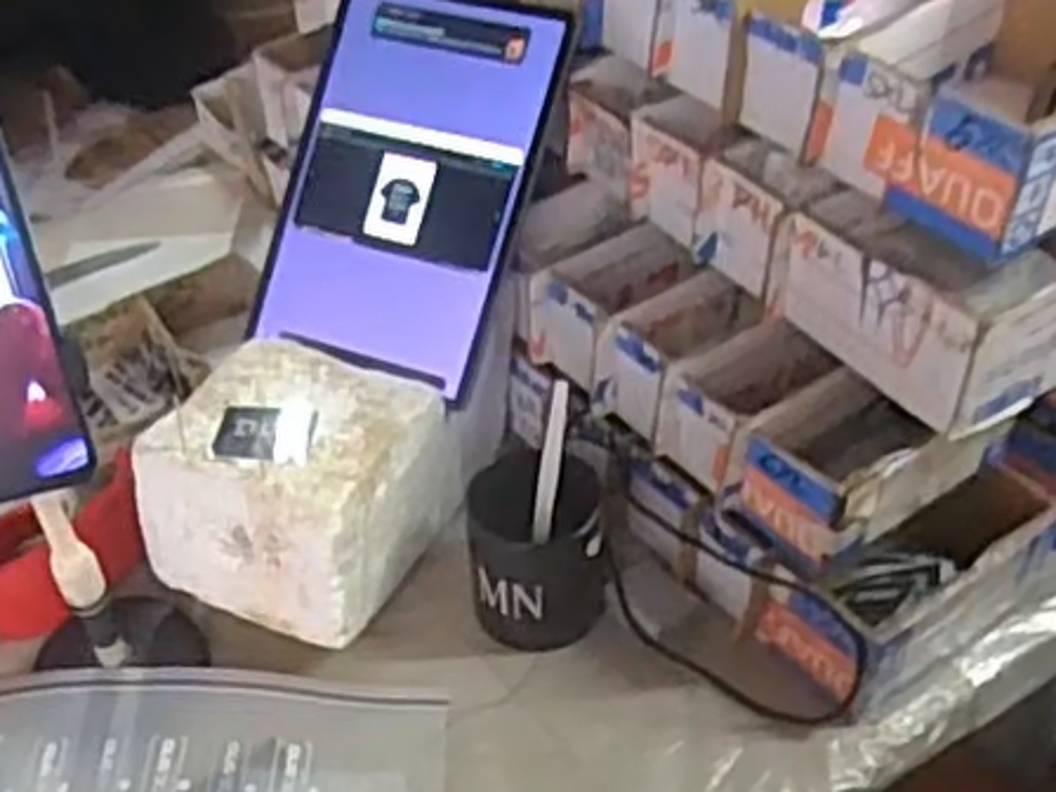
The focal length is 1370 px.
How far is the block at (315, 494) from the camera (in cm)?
84.2
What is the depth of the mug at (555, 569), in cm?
83.5
